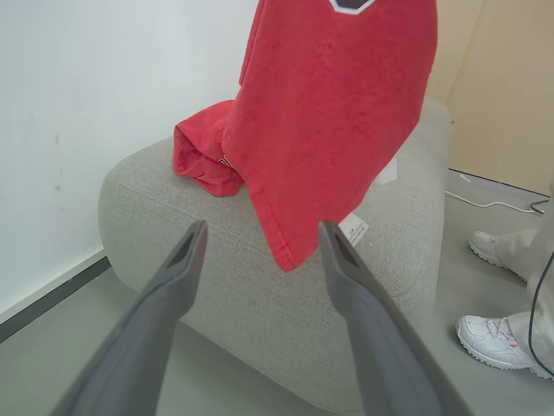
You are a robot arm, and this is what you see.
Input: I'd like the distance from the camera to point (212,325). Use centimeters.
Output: Approximately 43.4 cm.
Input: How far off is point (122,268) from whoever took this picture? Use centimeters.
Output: Approximately 49.9 cm.
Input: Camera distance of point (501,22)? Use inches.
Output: Approximately 45.0 in.
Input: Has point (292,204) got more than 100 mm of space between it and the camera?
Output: Yes.
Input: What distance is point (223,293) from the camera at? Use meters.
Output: Approximately 0.384 m.
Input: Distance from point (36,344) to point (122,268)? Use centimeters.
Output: Approximately 25.5 cm.
